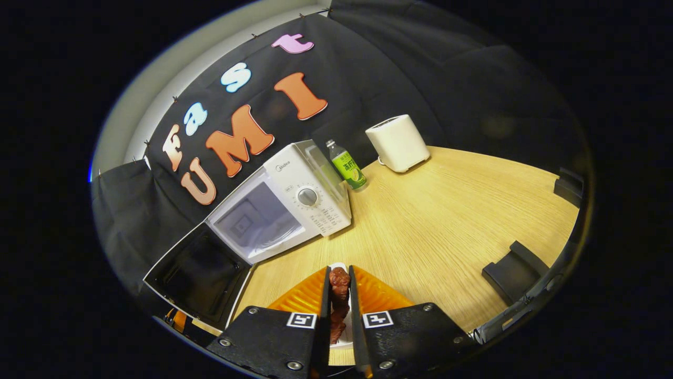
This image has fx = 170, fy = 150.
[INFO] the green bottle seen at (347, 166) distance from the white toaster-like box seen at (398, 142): 18 cm.
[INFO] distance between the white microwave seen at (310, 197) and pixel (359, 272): 24 cm.
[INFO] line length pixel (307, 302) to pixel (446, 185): 35 cm.
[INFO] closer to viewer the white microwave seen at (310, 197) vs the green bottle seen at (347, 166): The white microwave.
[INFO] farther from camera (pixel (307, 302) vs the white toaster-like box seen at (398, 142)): The white toaster-like box seen at (398, 142).
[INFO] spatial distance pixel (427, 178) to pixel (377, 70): 66 cm.
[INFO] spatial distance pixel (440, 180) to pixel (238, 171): 87 cm.
